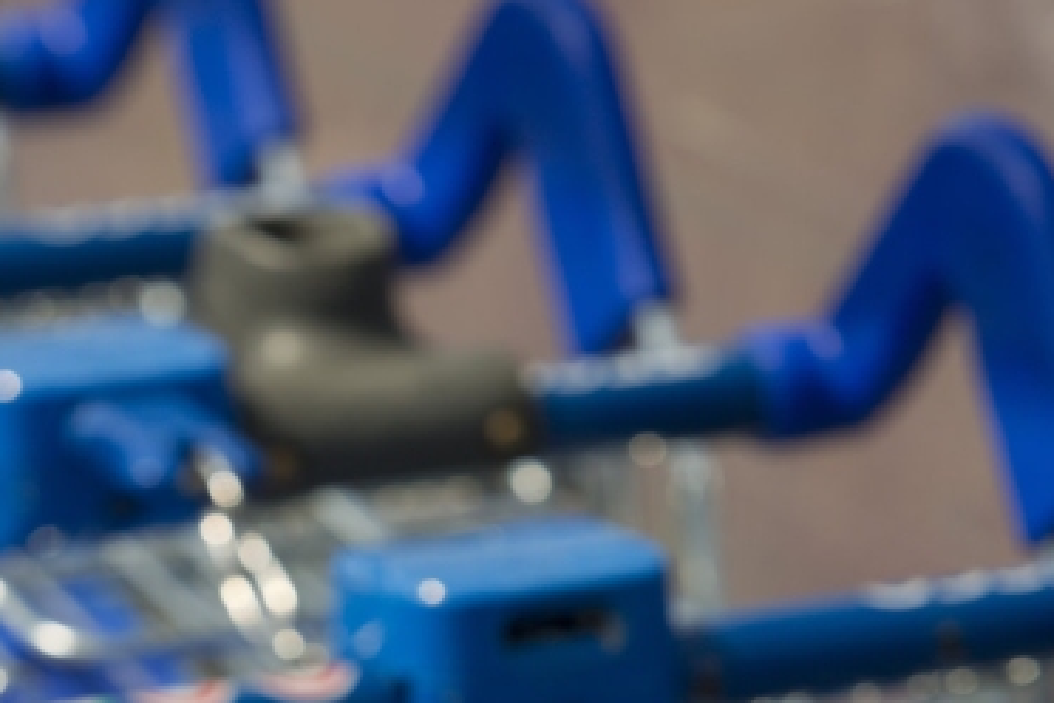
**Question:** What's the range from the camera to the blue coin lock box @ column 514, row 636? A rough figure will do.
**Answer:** about 195 centimeters

